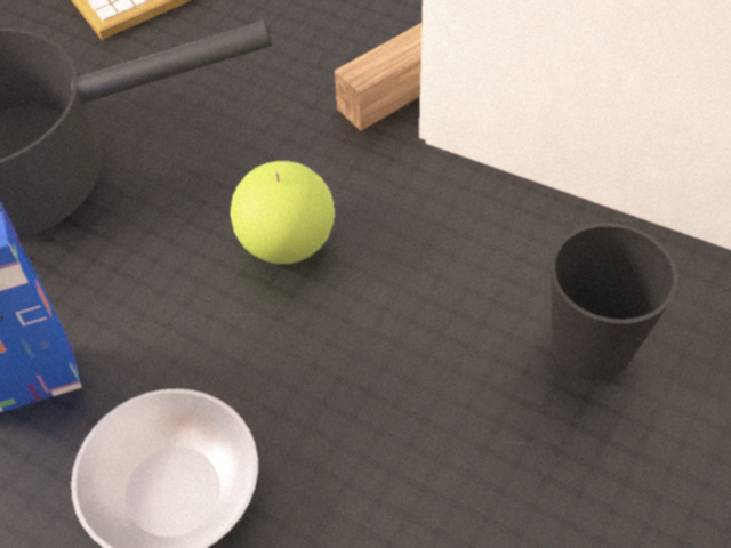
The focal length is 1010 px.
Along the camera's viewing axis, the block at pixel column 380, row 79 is 35.3 in out.
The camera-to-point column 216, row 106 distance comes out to 37.5 in.
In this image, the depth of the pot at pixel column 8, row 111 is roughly 37.5 in.
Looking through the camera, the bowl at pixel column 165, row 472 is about 28.6 in away.
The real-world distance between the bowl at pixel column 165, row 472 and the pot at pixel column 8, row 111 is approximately 16.6 in.
